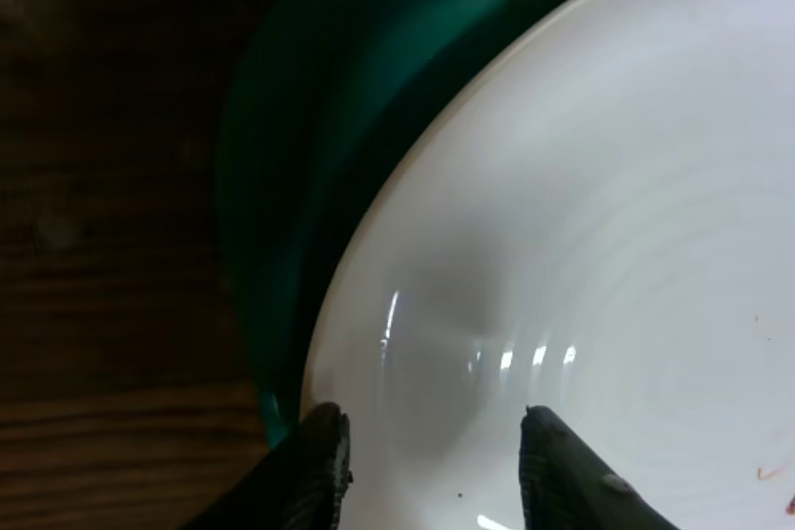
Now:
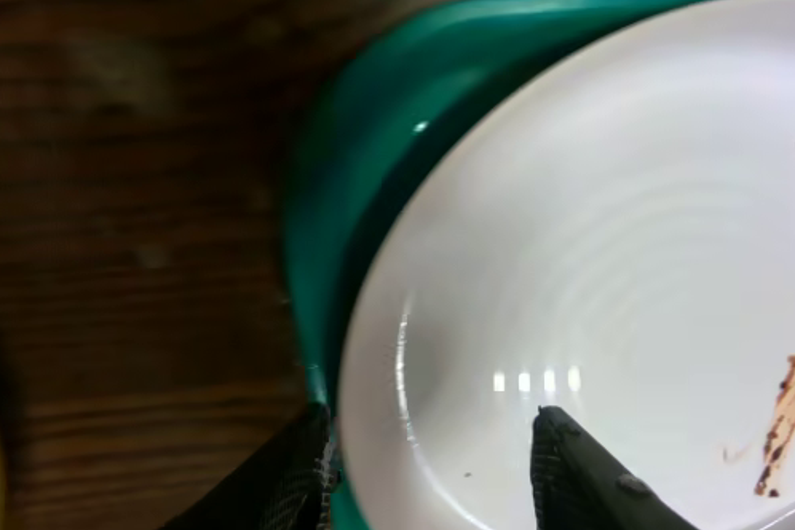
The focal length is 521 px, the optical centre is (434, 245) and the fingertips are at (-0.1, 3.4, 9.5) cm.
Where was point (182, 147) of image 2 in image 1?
[90, 85]
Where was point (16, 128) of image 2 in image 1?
out of view
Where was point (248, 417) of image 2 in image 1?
[194, 428]
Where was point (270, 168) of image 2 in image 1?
[207, 116]
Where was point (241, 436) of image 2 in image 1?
[188, 450]
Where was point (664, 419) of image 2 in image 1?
[695, 433]
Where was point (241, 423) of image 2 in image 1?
[188, 435]
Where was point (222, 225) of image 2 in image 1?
[147, 192]
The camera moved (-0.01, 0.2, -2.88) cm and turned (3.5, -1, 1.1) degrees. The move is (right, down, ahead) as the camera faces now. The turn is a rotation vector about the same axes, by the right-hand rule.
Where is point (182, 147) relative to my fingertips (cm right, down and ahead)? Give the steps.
Match in image 1: (90, 85)
Lens distortion: small
Without the rotation = (90, 85) rotated by (-3.5, 1, -1.1) degrees = (106, 127)
Shift in x = 106 - 182 = -76 px
Pixels from centre = 106 - 434 = -328 px
Depth = (focal length × move right - pixels from centre × move ahead) / shift = (521 × (-0.01) - (-328) × (-2.88)) / (-76) = (-5.21 - 944.64) / (-76) = -949.85 / (-76) = 12.5 cm
Right of the camera = (x - centre x) × depth / focal length = (182 - 434) × 12.5 / 521 = -6.0 cm
Down from the camera = (y - centre y) × depth / focal length = (147 - 245) × 12.5 / 521 = -2.4 cm
From the fingertips = (right, down, depth) - fingertips = (-6.0, -2.4, 12.5) - (-0.1, 3.4, 9.5) = (-5.9, -5.8, 3.0) cm
Between the fingers? no
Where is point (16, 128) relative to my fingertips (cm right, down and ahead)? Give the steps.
Match in image 1: out of view, so can't triangulate
Depth by eye ≈ 11.5 cm
Right of the camera ≈ -9.4 cm
Down from the camera ≈ -2.6 cm
From the fingertips = (right, down, depth) - fingertips = (-9.4, -2.6, 11.5) - (-0.1, 3.4, 9.5) = (-9.3, -6.0, 2.0) cm
Between the fingers? no
